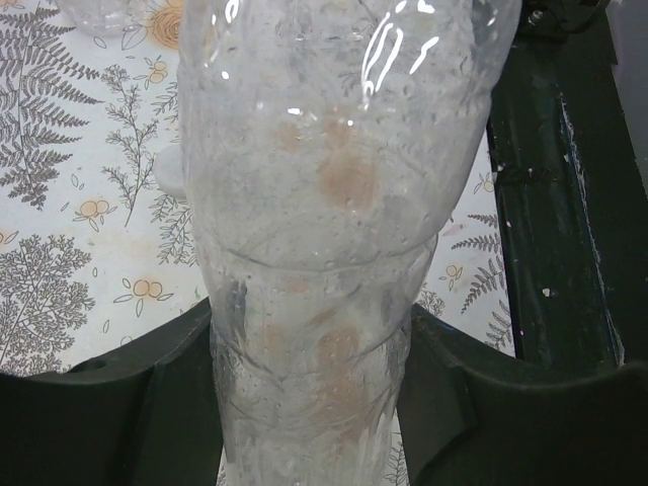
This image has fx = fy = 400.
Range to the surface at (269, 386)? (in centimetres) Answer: About 8.9 centimetres
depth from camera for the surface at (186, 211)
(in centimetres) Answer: About 24.9 centimetres
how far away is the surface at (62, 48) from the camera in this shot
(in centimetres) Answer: About 27.4 centimetres
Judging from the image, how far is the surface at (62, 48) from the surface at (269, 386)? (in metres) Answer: About 0.302 metres
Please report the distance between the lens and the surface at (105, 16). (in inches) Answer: About 11.2 inches
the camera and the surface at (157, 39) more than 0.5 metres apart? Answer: No
